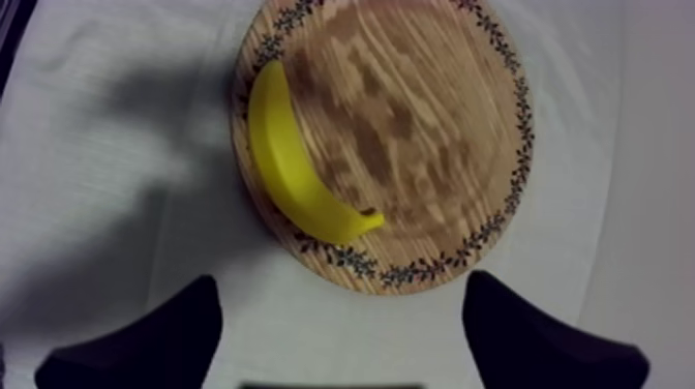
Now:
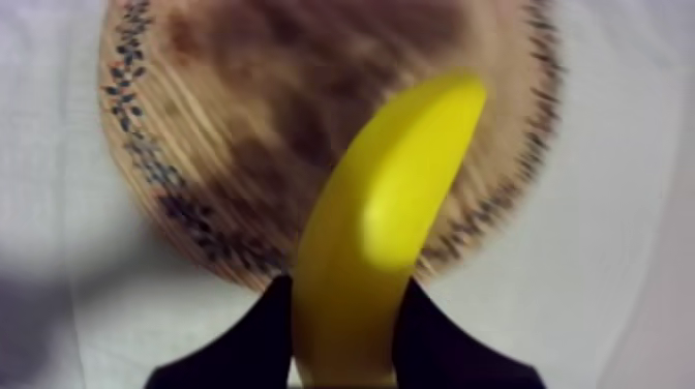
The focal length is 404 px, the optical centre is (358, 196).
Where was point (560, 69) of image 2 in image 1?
[534, 138]
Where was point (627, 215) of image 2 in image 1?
[570, 248]
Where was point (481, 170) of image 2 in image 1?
[483, 203]
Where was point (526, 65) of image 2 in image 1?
[515, 134]
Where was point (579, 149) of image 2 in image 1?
[541, 196]
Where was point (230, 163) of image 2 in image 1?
[326, 177]
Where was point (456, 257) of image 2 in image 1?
[464, 265]
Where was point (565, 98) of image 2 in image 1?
[535, 159]
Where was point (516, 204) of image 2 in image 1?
[503, 230]
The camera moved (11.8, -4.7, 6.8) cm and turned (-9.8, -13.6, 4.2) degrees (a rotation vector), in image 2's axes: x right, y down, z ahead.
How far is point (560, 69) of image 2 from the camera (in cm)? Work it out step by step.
In image 1: (534, 138)
Lens distortion: too large to triangulate
Estimated depth: about 25.1 cm
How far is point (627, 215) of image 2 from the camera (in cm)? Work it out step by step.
In image 1: (570, 248)
Lens distortion: too large to triangulate
Estimated depth: about 31.4 cm
